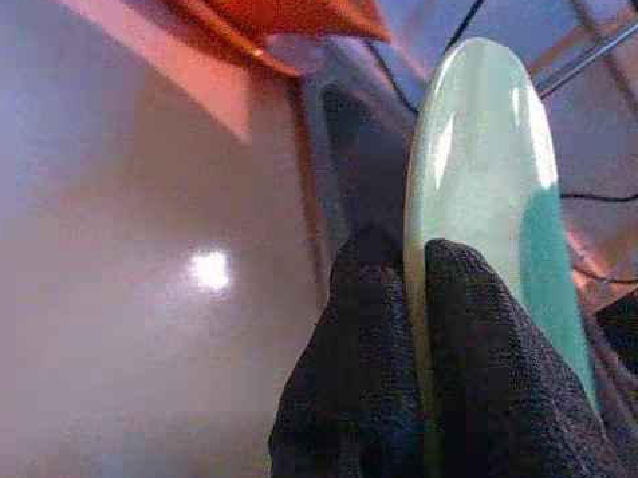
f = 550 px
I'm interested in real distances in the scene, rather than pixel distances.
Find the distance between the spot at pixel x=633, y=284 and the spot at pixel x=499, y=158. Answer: 61 cm.
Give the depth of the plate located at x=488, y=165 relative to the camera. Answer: 17 cm.
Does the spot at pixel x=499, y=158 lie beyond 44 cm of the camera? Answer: Nope.
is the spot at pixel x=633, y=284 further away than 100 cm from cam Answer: Nope.
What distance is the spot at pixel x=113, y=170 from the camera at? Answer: 16 cm.
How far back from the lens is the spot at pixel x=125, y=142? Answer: 17 cm.
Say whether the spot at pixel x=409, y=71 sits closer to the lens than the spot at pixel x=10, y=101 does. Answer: Nope.
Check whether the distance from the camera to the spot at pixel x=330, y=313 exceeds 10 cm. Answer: Nope.
